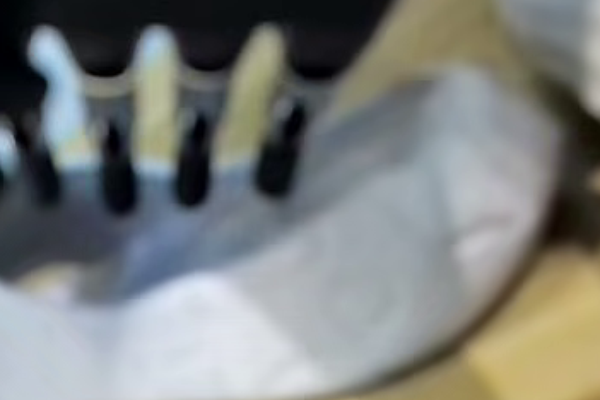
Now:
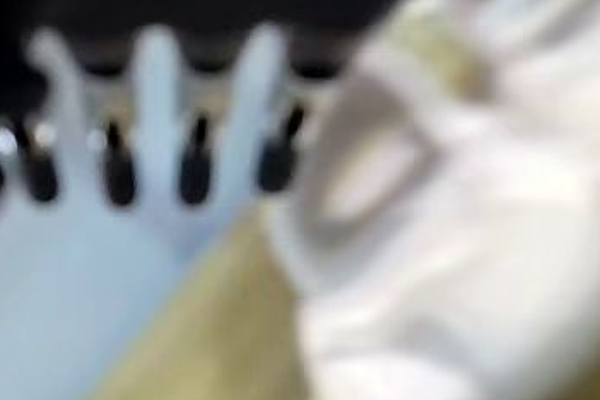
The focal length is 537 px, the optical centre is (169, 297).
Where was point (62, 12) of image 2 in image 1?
on the gripper
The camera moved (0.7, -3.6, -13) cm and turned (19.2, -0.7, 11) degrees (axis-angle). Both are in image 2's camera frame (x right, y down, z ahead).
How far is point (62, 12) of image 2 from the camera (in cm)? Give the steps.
In image 1: it moves with the camera, so can't triangulate
Depth by eye: about 6.2 cm
